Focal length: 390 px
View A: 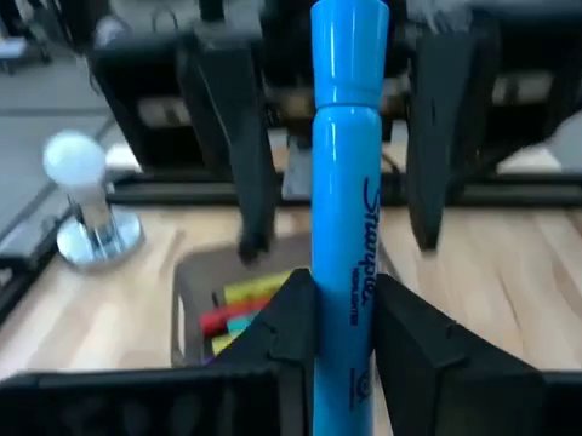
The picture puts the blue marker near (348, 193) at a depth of 8.5 centimeters.
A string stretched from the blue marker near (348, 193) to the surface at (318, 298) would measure 2.7 centimeters.
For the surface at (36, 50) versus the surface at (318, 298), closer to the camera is the surface at (318, 298).
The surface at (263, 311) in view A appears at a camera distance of 8.0 centimeters.
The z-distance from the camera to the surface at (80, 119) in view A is 278.5 centimeters.
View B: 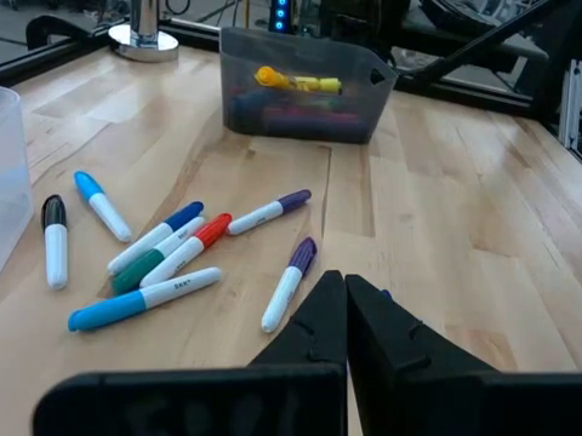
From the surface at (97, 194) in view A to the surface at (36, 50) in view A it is 400.7 centimeters.
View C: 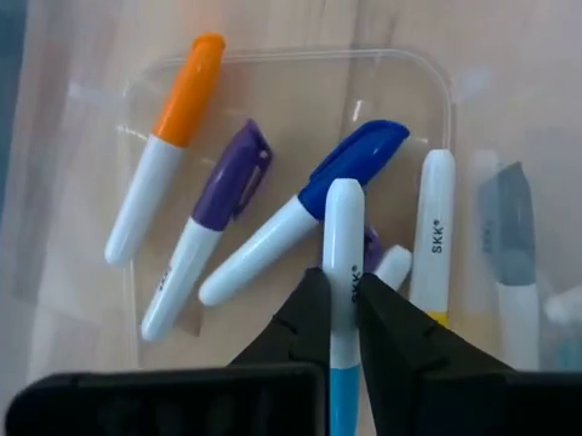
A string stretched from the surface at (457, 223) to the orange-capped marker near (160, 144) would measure 10.2 centimeters.
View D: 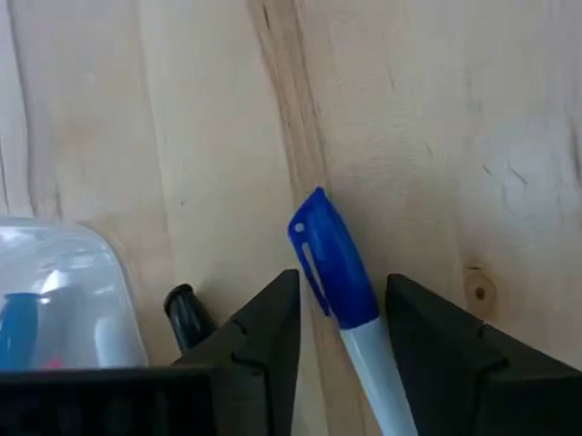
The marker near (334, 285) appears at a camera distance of 10.1 centimeters.
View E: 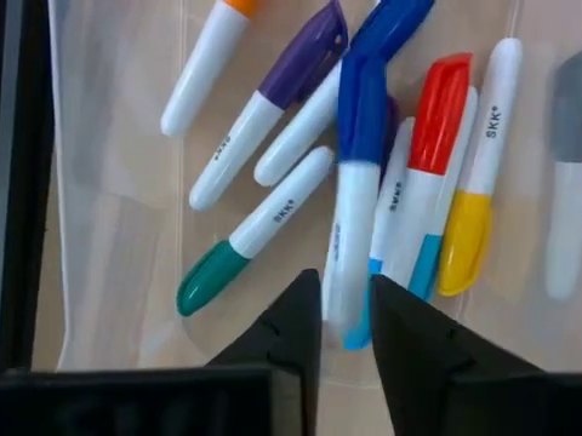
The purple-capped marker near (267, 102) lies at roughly 13.5 centimeters from the camera.
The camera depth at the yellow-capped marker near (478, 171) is 12.8 centimeters.
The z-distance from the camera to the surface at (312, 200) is 14.6 centimeters.
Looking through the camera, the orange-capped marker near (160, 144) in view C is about 13.3 centimeters away.
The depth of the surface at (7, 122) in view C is 15.4 centimeters.
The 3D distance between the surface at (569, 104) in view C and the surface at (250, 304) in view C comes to 12.1 centimeters.
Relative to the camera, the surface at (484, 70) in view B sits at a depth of 66.3 centimeters.
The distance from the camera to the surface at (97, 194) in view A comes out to 45.3 centimeters.
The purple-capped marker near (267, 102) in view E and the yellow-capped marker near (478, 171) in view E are 7.5 centimeters apart.
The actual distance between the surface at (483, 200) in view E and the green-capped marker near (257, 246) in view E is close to 8.1 centimeters.
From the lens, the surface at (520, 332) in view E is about 14.4 centimeters away.
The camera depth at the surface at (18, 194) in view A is 211.3 centimeters.
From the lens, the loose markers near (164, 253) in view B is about 22.6 centimeters away.
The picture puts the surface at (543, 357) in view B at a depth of 19.9 centimeters.
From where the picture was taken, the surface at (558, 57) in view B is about 61.1 centimeters away.
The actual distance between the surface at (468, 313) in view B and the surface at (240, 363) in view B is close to 14.7 centimeters.
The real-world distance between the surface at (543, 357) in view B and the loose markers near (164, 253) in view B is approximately 21.4 centimeters.
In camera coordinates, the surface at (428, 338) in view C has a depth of 6.7 centimeters.
